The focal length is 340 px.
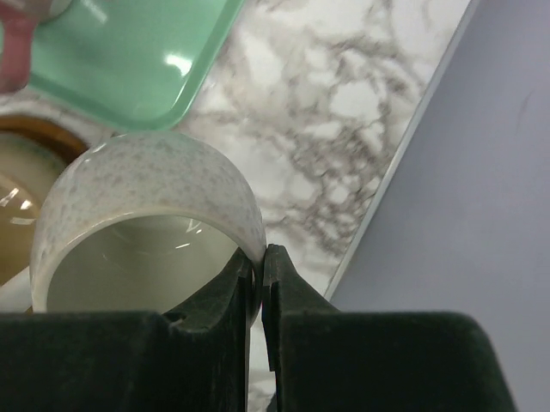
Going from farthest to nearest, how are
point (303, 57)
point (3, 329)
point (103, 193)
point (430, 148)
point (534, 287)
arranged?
1. point (430, 148)
2. point (303, 57)
3. point (534, 287)
4. point (103, 193)
5. point (3, 329)

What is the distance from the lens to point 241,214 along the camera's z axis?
0.405ft

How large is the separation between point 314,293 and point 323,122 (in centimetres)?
27.1

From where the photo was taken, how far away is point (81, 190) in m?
0.111

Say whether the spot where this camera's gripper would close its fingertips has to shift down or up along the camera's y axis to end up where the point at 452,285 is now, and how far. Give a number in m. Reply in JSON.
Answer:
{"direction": "down", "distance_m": 0.055}

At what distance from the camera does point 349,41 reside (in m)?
0.317

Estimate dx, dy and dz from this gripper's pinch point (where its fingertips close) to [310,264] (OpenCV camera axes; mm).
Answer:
(46, 48, 241)

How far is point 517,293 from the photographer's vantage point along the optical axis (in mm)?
264

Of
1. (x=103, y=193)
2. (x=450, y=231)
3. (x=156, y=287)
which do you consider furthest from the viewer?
(x=450, y=231)

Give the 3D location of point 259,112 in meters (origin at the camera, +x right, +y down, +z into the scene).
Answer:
(-0.016, -0.088, 0.316)

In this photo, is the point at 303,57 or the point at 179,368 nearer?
the point at 179,368

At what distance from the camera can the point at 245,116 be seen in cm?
31.3

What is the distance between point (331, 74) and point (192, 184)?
0.831 ft

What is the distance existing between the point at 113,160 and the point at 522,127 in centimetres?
33.7

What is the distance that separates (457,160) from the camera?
35.0 cm

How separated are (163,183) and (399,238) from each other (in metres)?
0.330

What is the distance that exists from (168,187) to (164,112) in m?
0.202

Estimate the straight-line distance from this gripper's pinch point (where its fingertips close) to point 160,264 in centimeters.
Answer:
6.1

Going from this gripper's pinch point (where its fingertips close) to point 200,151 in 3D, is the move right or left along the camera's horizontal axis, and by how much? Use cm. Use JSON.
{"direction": "left", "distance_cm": 2.2}

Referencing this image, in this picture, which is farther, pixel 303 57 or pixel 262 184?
pixel 262 184

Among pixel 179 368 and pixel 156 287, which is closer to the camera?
pixel 179 368

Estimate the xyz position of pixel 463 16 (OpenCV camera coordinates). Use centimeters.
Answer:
(19.1, -19.5, 34.1)

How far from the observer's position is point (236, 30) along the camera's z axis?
287 millimetres

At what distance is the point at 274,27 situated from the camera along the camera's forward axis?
29.4cm

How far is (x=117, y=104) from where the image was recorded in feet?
0.908

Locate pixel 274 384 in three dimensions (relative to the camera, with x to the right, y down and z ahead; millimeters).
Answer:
(0, 33, 62)

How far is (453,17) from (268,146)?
22.9cm
